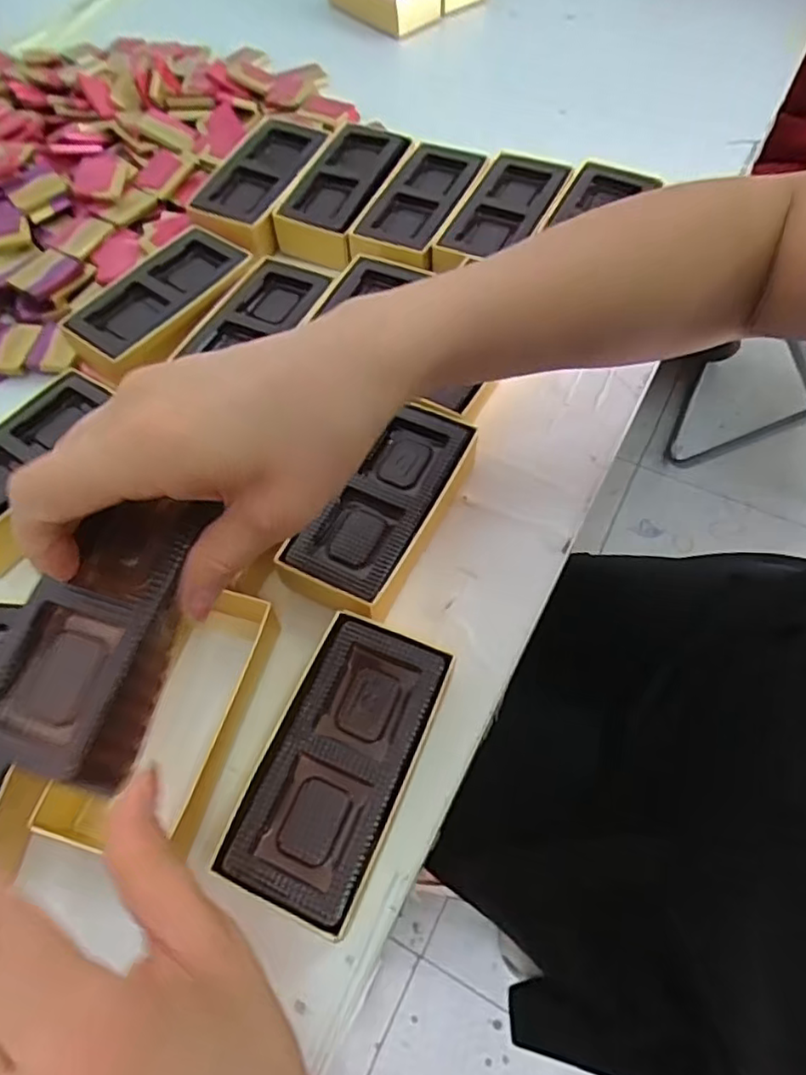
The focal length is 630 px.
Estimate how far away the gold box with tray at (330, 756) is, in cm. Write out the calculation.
Edges: (397, 633), (276, 908)
True size ≈ 12.7 cm
Apparent size = √((397 − 276)² + (908 − 633)²) = 300 px
Distance from the camera = focal length × true size / apparent size = 630 × 12.7 / 300 = 26.7 cm
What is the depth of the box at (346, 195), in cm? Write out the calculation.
Edges: (371, 127), (301, 260)
True size ≈ 10.9 cm
Apparent size = √((371 − 301)² + (260 − 127)²) = 150 px
Distance from the camera = focal length × true size / apparent size = 630 × 10.9 / 150 = 45.8 cm
